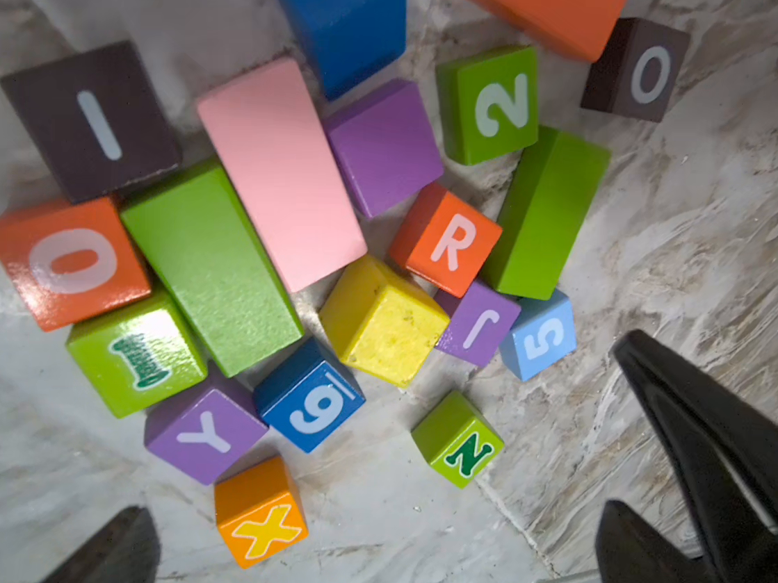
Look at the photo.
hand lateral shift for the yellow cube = Right: 2 millimeters
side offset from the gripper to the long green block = Right: 63 millimeters
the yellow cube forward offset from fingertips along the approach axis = 62 millimeters
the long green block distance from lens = 176 millimeters
